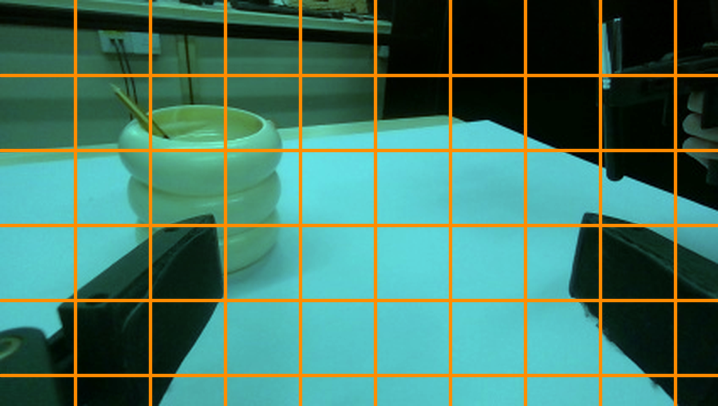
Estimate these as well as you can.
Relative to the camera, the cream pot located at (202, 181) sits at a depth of 9 in.
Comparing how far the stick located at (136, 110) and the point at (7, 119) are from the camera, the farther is the point at (7, 119).
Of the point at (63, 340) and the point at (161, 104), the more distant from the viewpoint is the point at (161, 104).
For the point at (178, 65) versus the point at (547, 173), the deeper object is the point at (178, 65).
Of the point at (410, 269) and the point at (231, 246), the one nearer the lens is the point at (231, 246).
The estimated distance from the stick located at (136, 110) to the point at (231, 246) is 4 in.
